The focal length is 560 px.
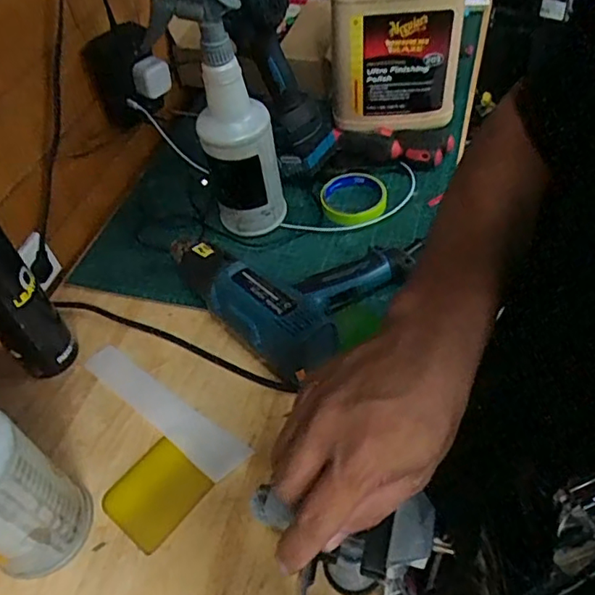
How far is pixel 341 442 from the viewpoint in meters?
0.27

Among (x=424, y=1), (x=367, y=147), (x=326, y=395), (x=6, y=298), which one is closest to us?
(x=326, y=395)

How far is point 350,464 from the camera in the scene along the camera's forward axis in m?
0.26

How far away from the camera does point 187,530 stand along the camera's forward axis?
1.634 feet

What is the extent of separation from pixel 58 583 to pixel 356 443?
0.36 metres

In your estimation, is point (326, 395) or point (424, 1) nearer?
point (326, 395)

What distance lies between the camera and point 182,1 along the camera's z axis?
1.687 feet

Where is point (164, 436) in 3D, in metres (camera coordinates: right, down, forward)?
(-0.130, 0.136, 0.552)

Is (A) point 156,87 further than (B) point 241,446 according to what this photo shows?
Yes

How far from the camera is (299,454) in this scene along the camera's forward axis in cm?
28.0

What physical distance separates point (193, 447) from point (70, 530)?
0.12 metres

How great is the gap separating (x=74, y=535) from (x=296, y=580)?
7.54 inches

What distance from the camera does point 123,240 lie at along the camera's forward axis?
729 millimetres

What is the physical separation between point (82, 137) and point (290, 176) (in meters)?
0.29

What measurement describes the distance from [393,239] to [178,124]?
41.2 centimetres

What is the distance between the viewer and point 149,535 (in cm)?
49.8

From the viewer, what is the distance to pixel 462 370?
0.29 metres

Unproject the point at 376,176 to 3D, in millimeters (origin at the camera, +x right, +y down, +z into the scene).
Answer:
(108, -165, 764)

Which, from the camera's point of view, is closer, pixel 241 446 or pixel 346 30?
pixel 241 446

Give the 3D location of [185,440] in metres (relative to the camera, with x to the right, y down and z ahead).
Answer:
(-0.108, 0.139, 0.548)

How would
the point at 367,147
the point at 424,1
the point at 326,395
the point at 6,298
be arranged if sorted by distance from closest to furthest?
the point at 326,395 < the point at 6,298 < the point at 424,1 < the point at 367,147

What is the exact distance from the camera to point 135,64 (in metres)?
0.74

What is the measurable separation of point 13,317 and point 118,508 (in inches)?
8.29
